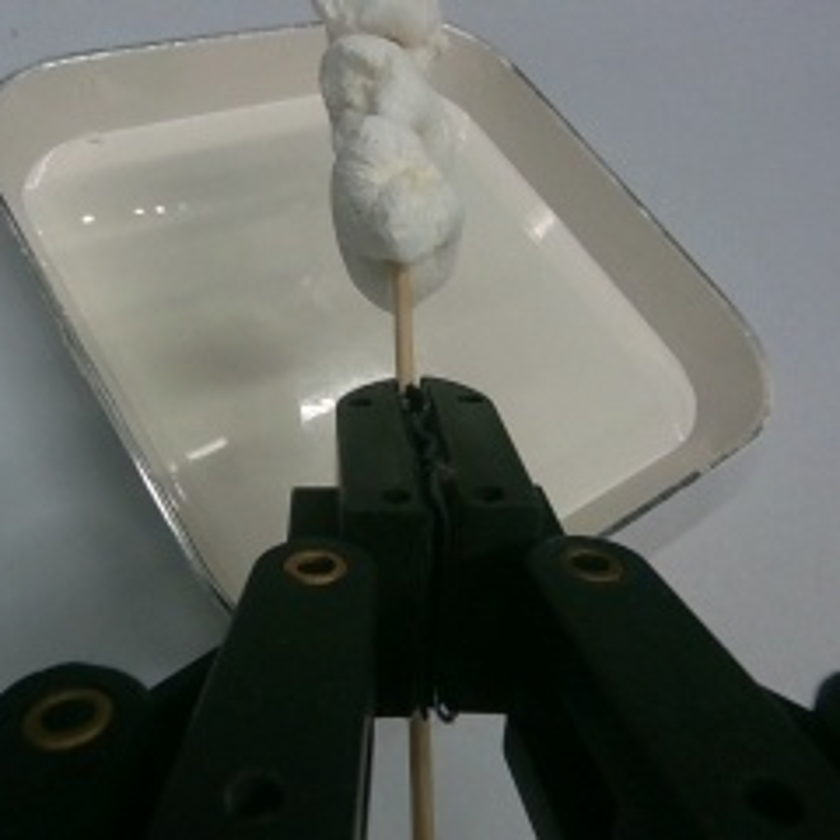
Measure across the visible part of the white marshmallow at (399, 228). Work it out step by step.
Physical size ≈ 2.3 cm
Edge pixels: (351, 132), (431, 291)
Size in pixels = sqrt((431 - 351)^2 + (291 - 132)^2) = 178 px
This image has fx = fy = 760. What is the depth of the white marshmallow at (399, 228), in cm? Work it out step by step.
Depth = focal length * physical size / size in pixels = 760 * 2.3 / 178 = 9.8 cm
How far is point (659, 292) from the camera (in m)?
0.20
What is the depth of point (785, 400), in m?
0.21
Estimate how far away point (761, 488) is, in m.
0.19
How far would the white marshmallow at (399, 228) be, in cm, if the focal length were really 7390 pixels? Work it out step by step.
Depth = focal length * physical size / size in pixels = 7390 * 2.3 / 178 = 95.5 cm
